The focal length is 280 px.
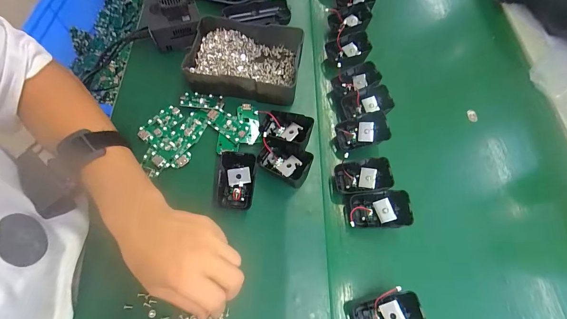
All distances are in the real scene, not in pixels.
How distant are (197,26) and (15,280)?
364 mm

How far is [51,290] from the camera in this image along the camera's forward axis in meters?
0.274

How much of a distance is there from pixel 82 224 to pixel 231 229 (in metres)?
0.170

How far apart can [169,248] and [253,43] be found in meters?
0.331

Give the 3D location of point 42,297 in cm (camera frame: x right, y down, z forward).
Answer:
(-22.7, 13.0, 26.3)

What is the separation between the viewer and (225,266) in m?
0.268

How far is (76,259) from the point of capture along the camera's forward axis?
1.018 feet

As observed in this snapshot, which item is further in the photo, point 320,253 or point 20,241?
point 320,253

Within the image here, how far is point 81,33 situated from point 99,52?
0.079 meters

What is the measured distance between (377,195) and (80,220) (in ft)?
1.161

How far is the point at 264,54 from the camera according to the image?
45.2 centimetres

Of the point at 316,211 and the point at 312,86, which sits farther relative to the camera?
the point at 312,86

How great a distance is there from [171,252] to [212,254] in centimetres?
3.8

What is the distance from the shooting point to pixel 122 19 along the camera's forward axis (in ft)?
2.477

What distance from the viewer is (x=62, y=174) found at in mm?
273

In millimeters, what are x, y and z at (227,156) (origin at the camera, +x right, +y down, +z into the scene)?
(-69, -3, 340)

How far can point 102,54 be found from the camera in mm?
695

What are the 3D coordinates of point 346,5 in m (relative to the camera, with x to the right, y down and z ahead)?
(0.114, -0.281, 0.510)

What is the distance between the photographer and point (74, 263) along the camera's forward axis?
0.306m

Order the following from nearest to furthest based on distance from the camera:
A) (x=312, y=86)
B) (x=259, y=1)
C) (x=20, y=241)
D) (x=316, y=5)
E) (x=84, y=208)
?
(x=20, y=241)
(x=84, y=208)
(x=312, y=86)
(x=259, y=1)
(x=316, y=5)

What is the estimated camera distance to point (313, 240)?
0.342 metres

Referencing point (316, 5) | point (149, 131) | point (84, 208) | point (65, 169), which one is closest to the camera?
point (65, 169)

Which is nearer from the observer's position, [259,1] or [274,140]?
[274,140]
